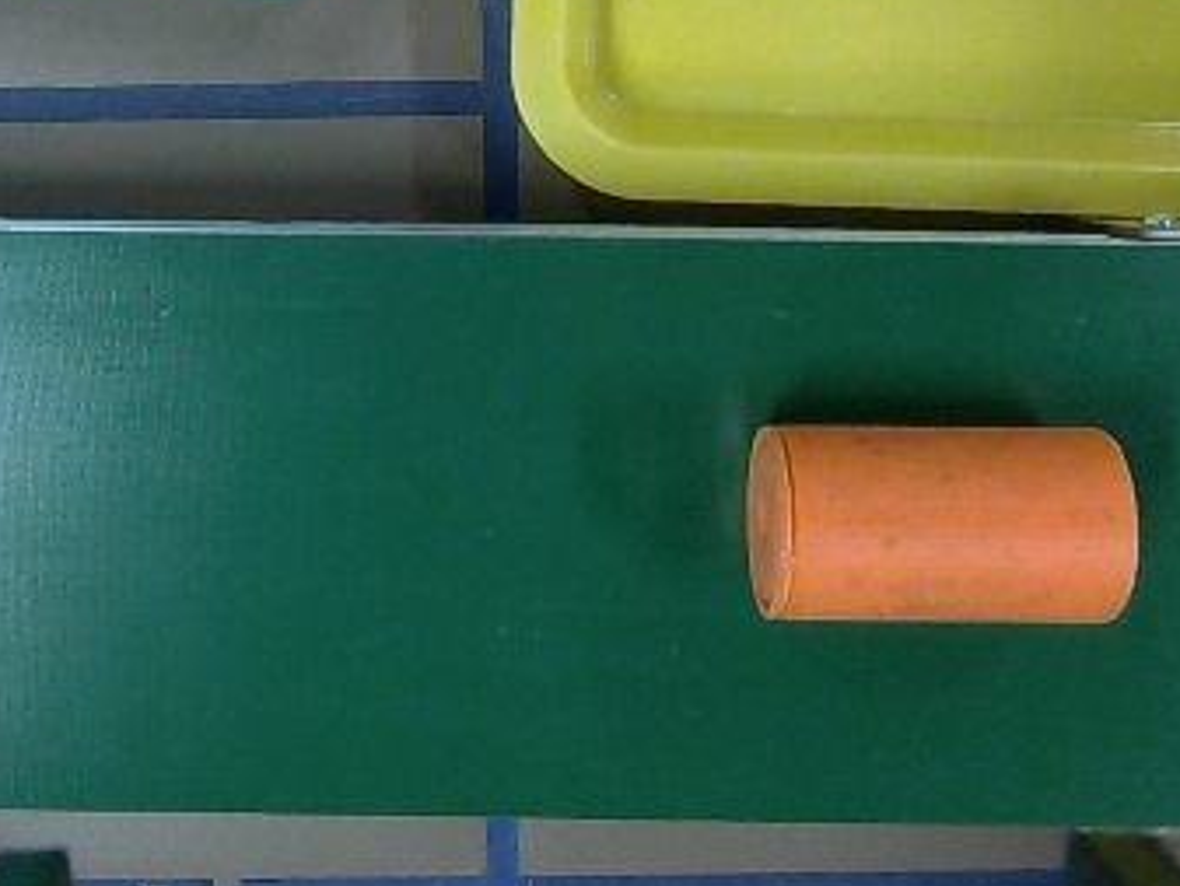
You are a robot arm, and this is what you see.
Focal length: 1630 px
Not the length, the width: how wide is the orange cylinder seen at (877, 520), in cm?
4.4 cm

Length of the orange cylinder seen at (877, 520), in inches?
3.4 in

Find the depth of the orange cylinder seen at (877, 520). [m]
0.373 m

